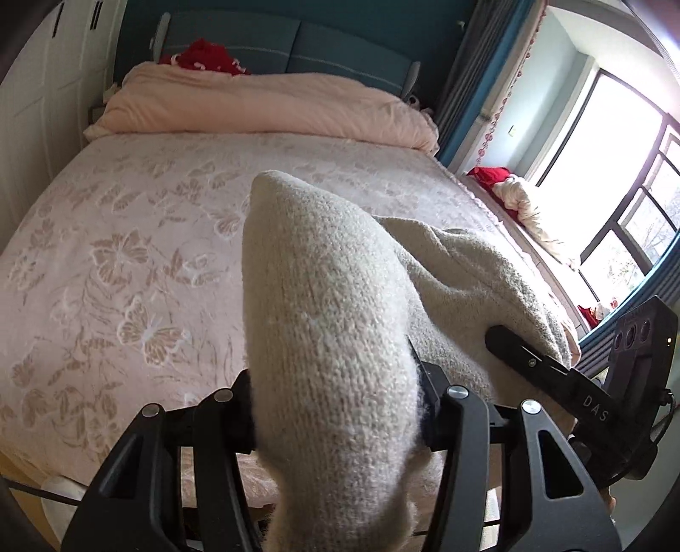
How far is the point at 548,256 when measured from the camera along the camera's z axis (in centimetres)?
142.5

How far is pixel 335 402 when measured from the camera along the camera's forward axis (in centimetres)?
6.2

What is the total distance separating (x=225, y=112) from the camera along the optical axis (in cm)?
75.5

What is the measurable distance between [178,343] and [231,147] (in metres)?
0.684

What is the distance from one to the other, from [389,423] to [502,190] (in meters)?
2.037

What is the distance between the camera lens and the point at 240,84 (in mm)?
830

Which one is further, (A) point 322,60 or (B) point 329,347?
(A) point 322,60

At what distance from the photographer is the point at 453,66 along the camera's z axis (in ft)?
5.159

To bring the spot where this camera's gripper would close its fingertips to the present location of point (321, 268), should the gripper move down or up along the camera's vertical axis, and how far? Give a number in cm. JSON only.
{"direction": "up", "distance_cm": 3.7}

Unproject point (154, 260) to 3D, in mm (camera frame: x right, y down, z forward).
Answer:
(-316, -26, 366)

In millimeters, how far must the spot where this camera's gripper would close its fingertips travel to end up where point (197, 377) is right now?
246

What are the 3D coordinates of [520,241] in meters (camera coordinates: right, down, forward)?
(1.234, -0.234, 1.462)

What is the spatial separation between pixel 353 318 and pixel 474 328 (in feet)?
0.350

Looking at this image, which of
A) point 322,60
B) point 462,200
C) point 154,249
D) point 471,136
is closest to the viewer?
point 154,249

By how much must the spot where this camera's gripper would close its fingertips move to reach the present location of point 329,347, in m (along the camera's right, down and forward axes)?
(-0.003, -0.015, -0.060)

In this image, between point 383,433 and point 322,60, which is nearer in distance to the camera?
point 383,433

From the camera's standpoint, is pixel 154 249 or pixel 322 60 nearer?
pixel 154 249

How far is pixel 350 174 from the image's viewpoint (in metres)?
0.830

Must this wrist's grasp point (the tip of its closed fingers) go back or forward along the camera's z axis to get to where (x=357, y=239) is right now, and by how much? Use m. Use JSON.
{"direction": "back", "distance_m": 0.025}

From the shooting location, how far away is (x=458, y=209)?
3.132ft

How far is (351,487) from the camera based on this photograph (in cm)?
5.2

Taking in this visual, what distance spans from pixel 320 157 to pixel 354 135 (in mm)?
383

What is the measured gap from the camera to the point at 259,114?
32.50 inches

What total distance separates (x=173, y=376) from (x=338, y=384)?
303 millimetres

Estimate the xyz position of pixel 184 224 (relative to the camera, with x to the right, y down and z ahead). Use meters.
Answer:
(-0.304, -0.102, 0.445)

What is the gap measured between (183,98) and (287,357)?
1055mm

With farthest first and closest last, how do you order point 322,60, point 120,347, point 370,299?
point 322,60, point 120,347, point 370,299
